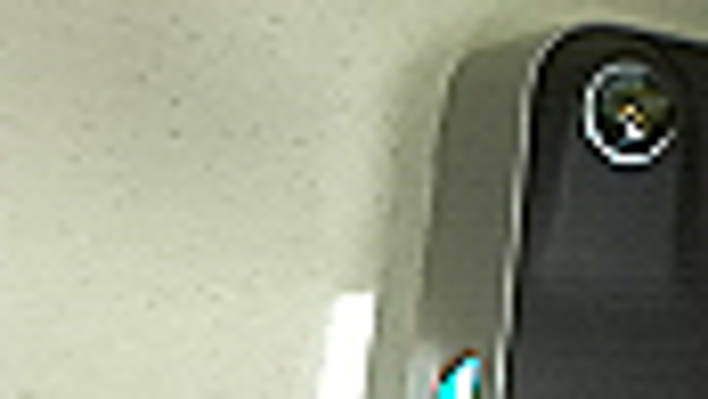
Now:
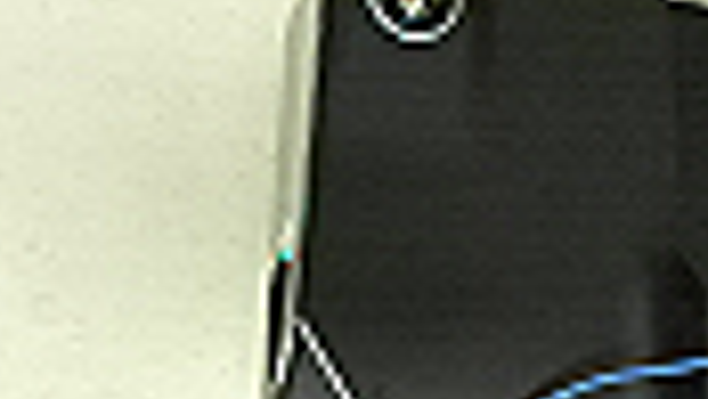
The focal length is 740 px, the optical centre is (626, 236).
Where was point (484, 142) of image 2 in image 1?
[687, 280]
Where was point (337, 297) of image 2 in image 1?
out of view
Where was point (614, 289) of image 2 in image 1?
out of view
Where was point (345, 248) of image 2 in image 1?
out of view
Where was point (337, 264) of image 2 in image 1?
out of view
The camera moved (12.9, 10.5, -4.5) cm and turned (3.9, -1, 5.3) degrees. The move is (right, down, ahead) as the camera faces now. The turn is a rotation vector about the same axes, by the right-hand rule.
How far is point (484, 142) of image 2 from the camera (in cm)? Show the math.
In image 1: (687, 280)
Lens distortion: small
Corrected for the turn = (687, 280) rotated by (-3.9, 1, -5.3) degrees = (707, 324)
Shift in x = 707 − 484 = 223 px
Pixels from centre = 707 − 626 = 81 px
Depth = (focal length × move right − pixels from centre × move ahead) ÷ shift = (740 × 12.9 − 81 × (-4.5)) ÷ 223 = (9546 − (-364.5)) ÷ 223 = 9910.5 ÷ 223 = 44.4 cm
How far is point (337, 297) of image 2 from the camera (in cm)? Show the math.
In image 1: out of view, so can't triangulate
Depth ≈ 40.1 cm
